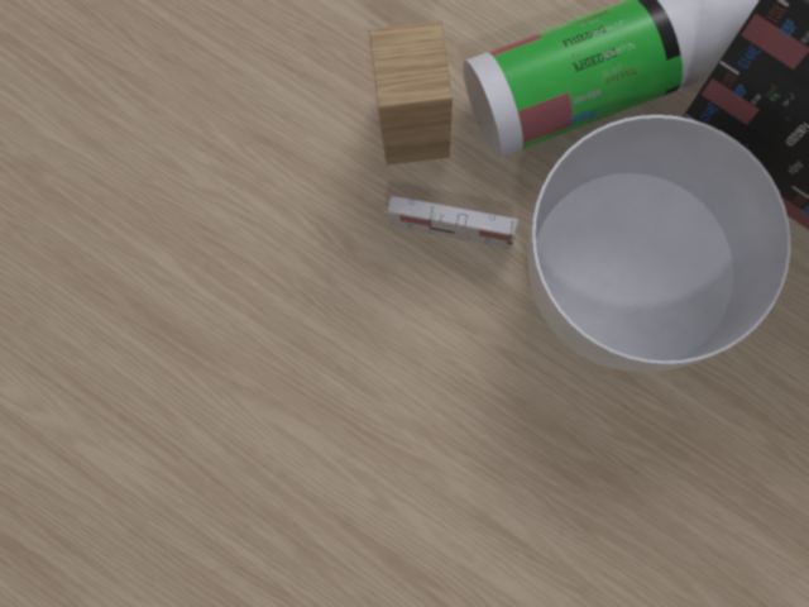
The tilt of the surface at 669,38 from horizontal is 18 deg.
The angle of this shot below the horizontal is 79 deg.
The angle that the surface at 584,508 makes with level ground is 0 deg.
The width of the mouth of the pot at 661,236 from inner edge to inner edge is 0.145 m.
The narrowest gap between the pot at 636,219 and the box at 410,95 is 0.070 m.
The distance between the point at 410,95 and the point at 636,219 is 0.186 m.
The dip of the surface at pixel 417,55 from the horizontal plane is 0 deg.
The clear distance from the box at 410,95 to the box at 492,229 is 0.032 m.
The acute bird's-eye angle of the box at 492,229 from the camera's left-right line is 11 deg.
